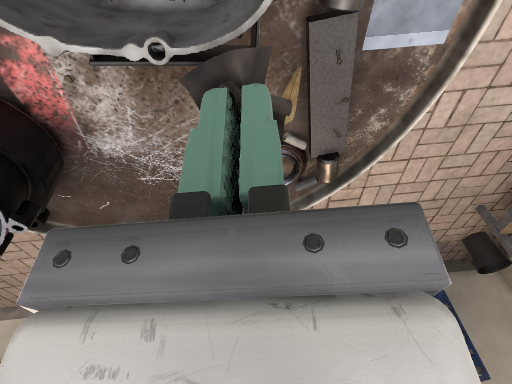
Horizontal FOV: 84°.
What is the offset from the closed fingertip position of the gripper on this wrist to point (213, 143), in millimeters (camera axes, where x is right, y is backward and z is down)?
(-8, 32, 15)

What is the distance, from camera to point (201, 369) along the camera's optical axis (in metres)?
0.052

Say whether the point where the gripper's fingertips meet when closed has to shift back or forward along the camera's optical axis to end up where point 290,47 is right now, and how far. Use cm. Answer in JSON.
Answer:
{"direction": "forward", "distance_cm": 10.4}

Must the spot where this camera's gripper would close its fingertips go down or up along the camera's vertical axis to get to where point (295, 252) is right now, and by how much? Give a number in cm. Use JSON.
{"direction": "down", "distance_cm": 4.5}

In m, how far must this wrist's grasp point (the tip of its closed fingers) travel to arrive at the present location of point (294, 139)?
0.176

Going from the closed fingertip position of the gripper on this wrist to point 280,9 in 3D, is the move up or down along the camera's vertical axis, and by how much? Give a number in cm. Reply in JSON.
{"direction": "up", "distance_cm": 10.3}

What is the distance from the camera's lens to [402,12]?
0.716ft

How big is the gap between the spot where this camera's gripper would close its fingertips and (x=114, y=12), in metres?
0.121

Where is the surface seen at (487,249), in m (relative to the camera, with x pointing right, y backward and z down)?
(1.811, -2.222, 0.450)

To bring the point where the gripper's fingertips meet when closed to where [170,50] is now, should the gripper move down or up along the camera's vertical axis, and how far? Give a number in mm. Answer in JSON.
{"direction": "up", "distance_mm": 36}

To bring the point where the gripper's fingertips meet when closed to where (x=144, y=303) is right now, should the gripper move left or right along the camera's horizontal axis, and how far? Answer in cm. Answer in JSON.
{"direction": "left", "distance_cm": 1.9}

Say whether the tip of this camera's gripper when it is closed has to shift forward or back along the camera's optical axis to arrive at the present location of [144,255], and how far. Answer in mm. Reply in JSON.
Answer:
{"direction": "back", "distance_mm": 60}

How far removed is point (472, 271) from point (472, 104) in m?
1.970

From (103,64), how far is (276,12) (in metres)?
0.131

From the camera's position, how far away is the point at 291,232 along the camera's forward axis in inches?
2.59

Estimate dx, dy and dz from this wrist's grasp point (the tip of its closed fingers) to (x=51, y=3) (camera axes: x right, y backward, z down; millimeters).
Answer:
(-103, -24, -69)

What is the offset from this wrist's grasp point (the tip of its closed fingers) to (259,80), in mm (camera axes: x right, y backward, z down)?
(8, -7, -21)

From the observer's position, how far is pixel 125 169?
0.316m

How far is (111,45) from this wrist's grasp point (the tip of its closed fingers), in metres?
0.074

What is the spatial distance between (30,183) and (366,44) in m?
0.310
